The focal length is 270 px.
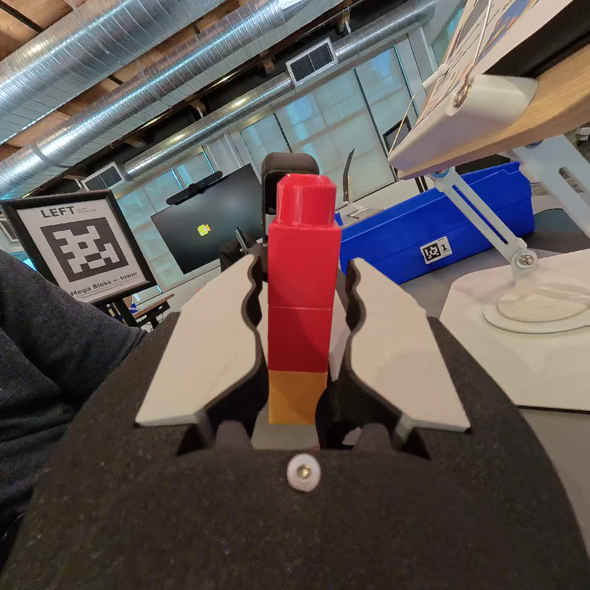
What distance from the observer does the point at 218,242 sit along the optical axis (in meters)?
4.036

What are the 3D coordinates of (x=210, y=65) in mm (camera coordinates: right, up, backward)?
(-902, 2479, -2866)

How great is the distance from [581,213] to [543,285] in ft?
0.424

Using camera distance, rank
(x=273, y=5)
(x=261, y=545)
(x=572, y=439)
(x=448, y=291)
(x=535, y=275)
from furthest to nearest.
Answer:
(x=273, y=5) > (x=448, y=291) > (x=535, y=275) > (x=572, y=439) > (x=261, y=545)

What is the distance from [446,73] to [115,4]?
312.0 centimetres

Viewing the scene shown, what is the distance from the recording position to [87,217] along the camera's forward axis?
77.4 cm

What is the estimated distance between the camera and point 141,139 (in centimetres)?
440.9

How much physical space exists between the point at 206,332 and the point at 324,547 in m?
0.059

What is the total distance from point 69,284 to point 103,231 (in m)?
0.173

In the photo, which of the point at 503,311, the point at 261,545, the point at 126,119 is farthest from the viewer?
the point at 126,119

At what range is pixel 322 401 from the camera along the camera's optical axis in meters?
0.144

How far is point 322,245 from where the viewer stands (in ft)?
0.383

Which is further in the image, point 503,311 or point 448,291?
point 448,291

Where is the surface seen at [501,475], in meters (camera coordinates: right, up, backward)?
(0.040, -0.035, -0.053)

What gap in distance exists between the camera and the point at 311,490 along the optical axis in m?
0.049

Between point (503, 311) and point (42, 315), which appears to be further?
point (42, 315)

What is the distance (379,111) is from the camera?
454.3cm

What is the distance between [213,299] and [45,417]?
1.235 feet

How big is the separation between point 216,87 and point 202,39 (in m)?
1.128

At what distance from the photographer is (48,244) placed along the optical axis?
706 millimetres

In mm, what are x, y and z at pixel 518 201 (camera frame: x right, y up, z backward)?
(314, 131, -370)

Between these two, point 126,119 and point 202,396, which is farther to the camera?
point 126,119

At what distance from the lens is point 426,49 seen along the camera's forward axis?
3.825m
